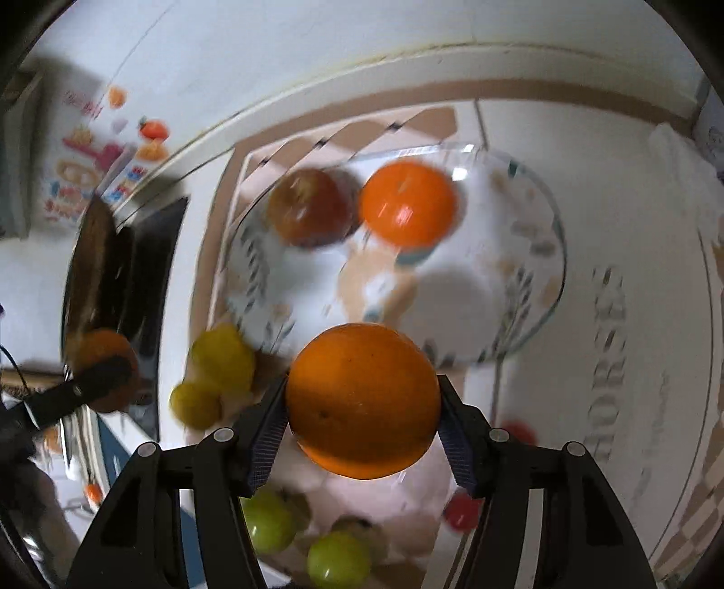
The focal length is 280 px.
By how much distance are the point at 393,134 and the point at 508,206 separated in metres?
0.132

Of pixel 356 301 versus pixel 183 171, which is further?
pixel 183 171

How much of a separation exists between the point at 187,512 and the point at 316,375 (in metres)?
0.415

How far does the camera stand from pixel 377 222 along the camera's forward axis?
0.540ft

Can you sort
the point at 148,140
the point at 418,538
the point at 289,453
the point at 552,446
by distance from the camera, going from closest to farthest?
the point at 552,446 → the point at 418,538 → the point at 289,453 → the point at 148,140

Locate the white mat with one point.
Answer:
(643, 317)

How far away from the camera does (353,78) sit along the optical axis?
223 millimetres

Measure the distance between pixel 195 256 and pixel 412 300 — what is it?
29.3 centimetres

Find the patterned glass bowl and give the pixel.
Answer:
(539,313)

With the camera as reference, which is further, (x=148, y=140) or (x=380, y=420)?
(x=148, y=140)

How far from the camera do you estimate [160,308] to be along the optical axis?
0.337m

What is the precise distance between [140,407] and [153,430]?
0.193 ft

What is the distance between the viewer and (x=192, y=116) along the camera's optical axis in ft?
0.879

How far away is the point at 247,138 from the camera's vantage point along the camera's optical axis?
32.0 centimetres

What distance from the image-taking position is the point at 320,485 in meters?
0.202

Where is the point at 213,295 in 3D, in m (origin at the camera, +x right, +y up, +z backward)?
(-0.169, 0.014, -0.289)

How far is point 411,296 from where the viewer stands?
192 millimetres

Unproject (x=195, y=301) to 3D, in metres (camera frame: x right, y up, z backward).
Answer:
(-0.203, 0.008, -0.302)

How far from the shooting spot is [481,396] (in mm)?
168
